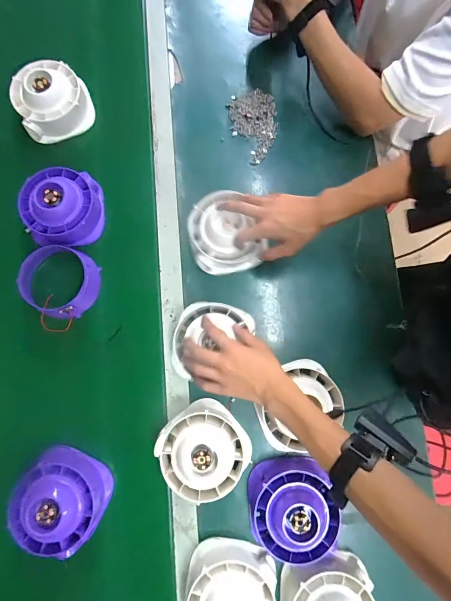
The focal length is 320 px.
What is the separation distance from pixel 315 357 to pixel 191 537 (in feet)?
1.156

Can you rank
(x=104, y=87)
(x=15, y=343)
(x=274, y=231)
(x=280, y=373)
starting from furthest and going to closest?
(x=104, y=87) > (x=15, y=343) > (x=274, y=231) > (x=280, y=373)

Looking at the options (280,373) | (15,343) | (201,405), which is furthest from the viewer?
(15,343)

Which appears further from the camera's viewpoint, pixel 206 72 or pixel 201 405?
pixel 206 72

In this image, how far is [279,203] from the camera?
481 millimetres

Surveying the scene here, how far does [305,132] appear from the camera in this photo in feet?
2.082

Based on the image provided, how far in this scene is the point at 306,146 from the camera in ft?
2.079

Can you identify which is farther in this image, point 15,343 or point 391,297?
point 15,343

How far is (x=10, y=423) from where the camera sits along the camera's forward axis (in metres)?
0.698

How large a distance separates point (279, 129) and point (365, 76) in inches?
6.44

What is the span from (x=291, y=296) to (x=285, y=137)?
31.8 cm

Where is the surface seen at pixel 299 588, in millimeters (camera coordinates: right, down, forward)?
(106, 415, 461)

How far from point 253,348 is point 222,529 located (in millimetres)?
303

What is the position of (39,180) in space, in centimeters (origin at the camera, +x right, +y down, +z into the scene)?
(-32.8, -21.2, 56.5)

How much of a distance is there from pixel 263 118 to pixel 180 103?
0.171m

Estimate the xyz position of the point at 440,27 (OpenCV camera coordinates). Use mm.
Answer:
(318, -405, 474)

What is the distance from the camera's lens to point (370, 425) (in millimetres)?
385

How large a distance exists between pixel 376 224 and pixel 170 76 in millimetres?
502

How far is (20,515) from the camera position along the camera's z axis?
0.473 meters

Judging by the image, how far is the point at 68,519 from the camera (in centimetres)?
48.0

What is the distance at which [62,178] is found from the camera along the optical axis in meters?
0.561

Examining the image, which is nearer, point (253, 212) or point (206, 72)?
point (253, 212)

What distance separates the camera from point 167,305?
576 mm
